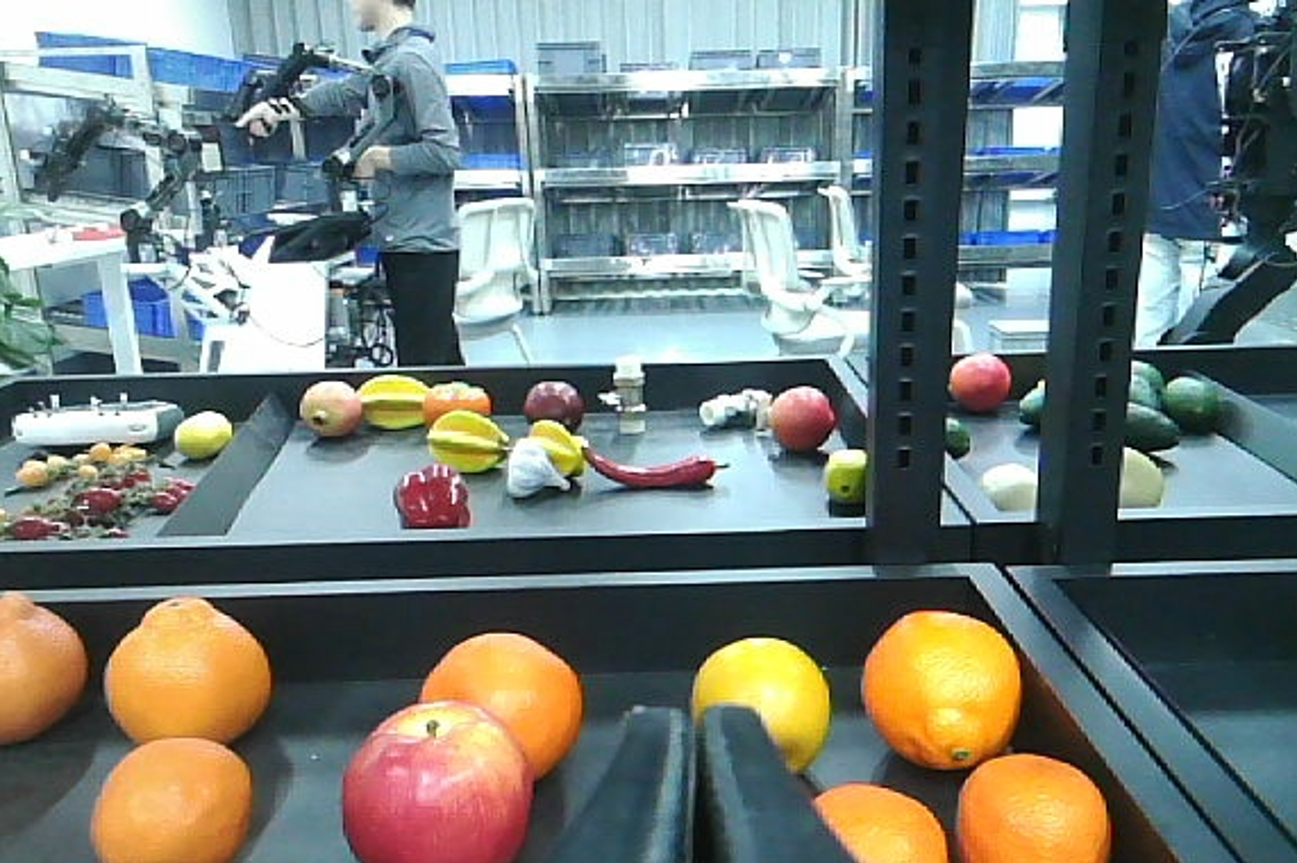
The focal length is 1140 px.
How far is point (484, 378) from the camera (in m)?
1.597
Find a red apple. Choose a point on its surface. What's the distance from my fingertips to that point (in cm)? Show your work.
Where the fingertips would meet: pixel (682, 799), depth: about 12.0 cm
Red apple: pixel (439, 784), depth: about 57.1 cm
Forward = object depth - fingertip depth = 57.1 - 12.0 = 45.1 cm
Right of the fingertips: about -12.0 cm
Down from the fingertips: about 10.4 cm
Straight-line distance = sqrt(forward^2 + right^2 + down^2) = sqrt(45.1^2 + (-12.0)^2 + 10.4^2) = 47.8 cm
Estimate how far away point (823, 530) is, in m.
0.939
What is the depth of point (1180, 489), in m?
1.283
